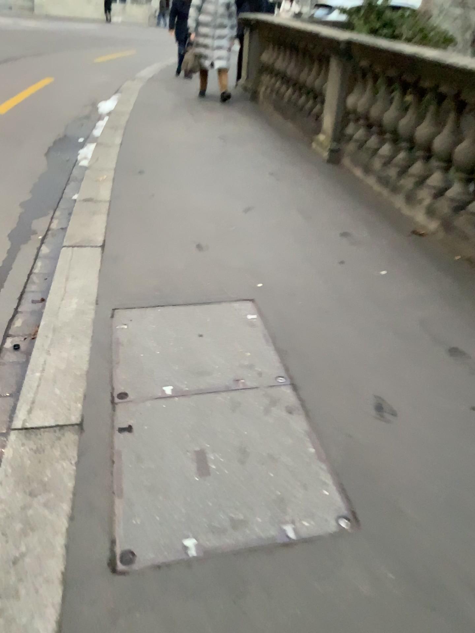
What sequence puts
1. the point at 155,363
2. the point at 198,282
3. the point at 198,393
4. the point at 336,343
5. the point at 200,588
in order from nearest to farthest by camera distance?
the point at 200,588 < the point at 198,393 < the point at 155,363 < the point at 336,343 < the point at 198,282

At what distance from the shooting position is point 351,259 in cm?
319

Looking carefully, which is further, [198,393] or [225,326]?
[225,326]

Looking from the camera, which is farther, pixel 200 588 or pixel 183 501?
pixel 183 501

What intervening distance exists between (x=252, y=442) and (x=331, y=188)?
9.80 ft

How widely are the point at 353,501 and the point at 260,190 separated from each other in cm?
298

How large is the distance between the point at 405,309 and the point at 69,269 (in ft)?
6.06

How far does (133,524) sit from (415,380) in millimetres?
1276

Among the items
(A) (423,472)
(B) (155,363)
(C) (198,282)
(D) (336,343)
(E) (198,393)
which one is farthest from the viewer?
(C) (198,282)

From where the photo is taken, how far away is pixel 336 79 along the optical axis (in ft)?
15.6

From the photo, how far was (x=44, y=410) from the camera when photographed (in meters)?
1.95

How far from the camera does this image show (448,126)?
3.46 m

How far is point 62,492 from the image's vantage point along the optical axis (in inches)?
64.5

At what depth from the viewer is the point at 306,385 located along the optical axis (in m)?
2.14

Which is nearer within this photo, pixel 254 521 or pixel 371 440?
pixel 254 521

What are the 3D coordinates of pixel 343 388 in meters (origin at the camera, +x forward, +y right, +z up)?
(2.13, 0.44, -0.32)

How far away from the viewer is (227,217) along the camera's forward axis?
3.67m

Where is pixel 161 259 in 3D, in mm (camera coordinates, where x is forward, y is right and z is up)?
(3072, -445, 294)

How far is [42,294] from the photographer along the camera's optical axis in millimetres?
2811

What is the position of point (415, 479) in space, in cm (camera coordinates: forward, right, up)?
(173, 59, -56)

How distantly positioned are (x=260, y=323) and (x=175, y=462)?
0.94 metres

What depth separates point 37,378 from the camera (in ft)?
6.90

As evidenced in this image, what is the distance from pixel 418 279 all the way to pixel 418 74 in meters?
1.57
